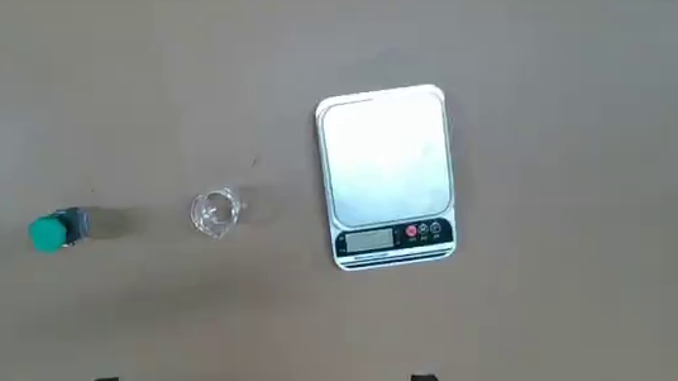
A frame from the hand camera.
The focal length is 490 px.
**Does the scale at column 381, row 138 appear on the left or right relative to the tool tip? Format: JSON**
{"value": "right"}

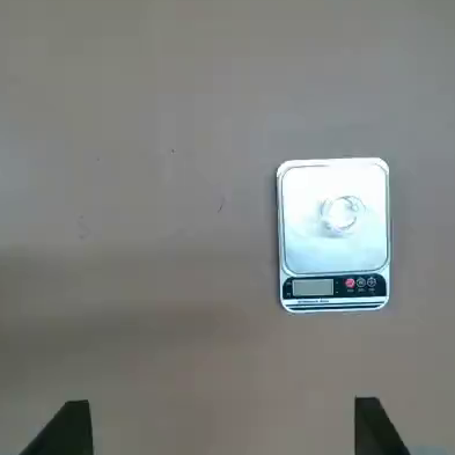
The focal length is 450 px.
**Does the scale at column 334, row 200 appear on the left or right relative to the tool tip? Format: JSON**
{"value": "right"}

